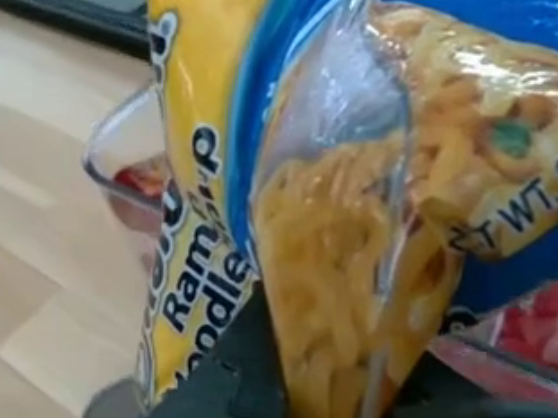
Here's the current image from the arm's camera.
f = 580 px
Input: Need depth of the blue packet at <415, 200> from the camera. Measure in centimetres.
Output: 7 centimetres.
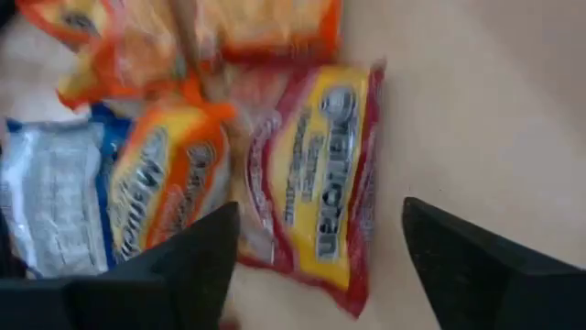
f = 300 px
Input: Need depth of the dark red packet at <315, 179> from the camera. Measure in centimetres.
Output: 16 centimetres.
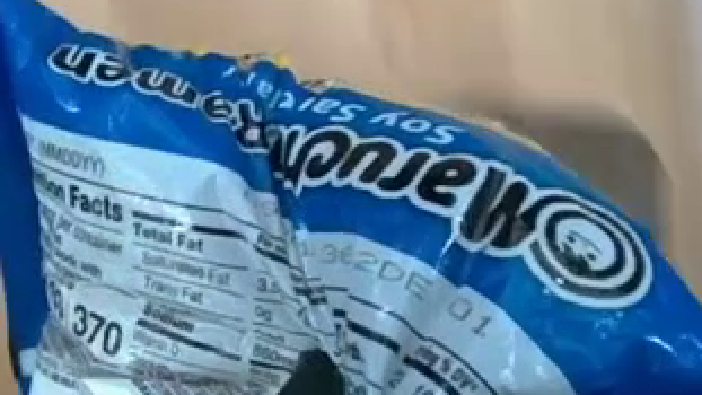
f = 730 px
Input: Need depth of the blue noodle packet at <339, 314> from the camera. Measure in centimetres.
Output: 9 centimetres.
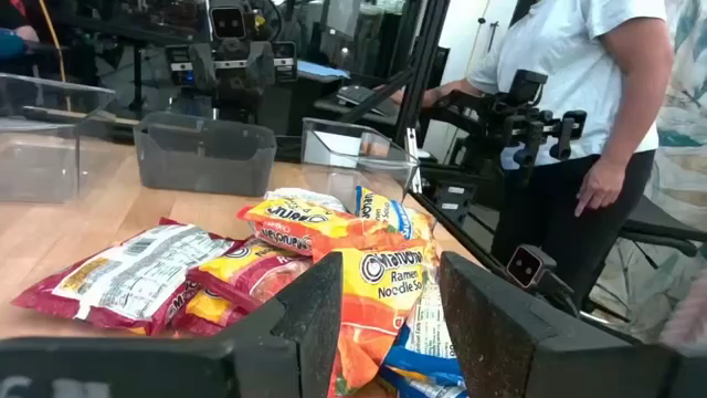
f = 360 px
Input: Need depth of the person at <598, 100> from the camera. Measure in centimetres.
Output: 81 centimetres.
